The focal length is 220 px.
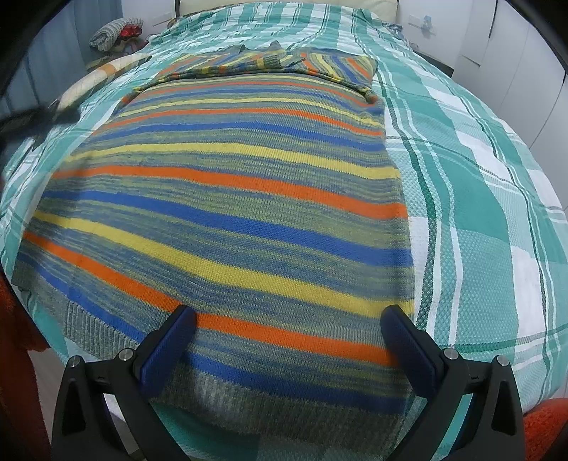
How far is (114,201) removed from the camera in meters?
0.11

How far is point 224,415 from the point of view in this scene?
0.07 meters

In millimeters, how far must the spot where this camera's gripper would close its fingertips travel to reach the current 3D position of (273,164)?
87

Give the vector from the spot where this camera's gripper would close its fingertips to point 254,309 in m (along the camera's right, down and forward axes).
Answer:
(-0.016, -0.008, -0.036)

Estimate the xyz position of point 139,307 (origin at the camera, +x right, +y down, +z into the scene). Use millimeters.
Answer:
(-75, 32, 89)

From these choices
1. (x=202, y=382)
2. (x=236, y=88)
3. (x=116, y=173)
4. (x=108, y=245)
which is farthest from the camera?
(x=236, y=88)

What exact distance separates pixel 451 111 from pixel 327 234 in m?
0.32

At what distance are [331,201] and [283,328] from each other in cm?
7.0

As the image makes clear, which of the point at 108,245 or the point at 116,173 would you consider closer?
the point at 108,245

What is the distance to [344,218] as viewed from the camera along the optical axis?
0.11 meters

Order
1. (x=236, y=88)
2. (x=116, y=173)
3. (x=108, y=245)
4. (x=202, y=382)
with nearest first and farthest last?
(x=202, y=382), (x=108, y=245), (x=116, y=173), (x=236, y=88)

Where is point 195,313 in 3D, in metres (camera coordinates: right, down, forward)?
(-0.042, 0.032, 0.091)

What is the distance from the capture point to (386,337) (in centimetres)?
8.7

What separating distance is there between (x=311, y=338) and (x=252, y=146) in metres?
0.12

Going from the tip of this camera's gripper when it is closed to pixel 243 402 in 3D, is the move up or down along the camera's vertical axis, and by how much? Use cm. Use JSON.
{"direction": "down", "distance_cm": 3.2}

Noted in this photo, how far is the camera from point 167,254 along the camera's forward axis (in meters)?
0.10

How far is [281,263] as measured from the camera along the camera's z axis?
0.10m

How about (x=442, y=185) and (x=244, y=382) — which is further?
(x=442, y=185)

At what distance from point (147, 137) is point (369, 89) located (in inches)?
9.70

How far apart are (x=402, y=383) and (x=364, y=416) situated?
24mm

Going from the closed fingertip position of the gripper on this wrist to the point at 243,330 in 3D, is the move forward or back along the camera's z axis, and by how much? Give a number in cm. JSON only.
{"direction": "back", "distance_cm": 4.0}

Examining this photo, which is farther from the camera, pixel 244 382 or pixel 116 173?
pixel 116 173

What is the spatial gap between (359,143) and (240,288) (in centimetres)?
13.2

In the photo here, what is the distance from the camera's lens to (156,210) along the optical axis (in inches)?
4.41

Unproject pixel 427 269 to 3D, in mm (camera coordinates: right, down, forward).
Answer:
(77, 13, 102)

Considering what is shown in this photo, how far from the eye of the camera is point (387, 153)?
0.465ft

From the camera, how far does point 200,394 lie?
75 mm
